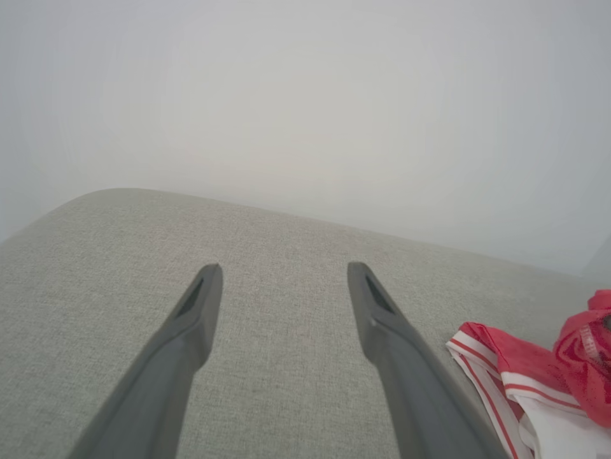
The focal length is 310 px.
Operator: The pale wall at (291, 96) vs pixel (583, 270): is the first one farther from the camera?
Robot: no
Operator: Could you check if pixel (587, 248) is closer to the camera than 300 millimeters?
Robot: no
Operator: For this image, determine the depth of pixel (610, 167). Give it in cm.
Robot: ~62.2 centimeters
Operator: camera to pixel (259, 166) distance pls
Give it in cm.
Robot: ~61.0 centimeters
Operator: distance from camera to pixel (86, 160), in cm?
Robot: ~61.1 centimeters
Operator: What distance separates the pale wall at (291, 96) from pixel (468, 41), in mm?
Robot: ~305 millimeters
